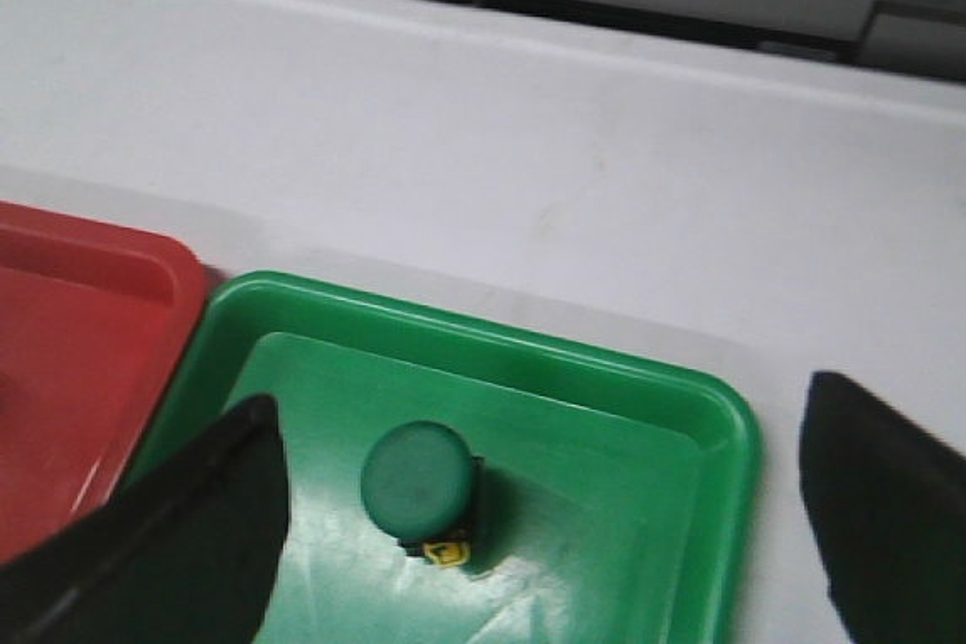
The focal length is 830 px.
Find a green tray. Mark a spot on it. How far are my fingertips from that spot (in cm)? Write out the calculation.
Where the fingertips would meet: pixel (555, 447), depth ≈ 11.7 cm
Green tray: pixel (624, 457), depth ≈ 35.1 cm
Ahead = object depth - fingertip depth = 35.1 - 11.7 = 23.4 cm
Right of the fingertips ≈ 3.5 cm
Down from the fingertips ≈ 6.8 cm
Total distance = √(ahead² + right² + down²) = √(23.4² + 3.5² + 6.8²) = 24.6 cm
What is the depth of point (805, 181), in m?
0.407
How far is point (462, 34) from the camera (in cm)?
46.8
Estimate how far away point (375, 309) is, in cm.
36.3
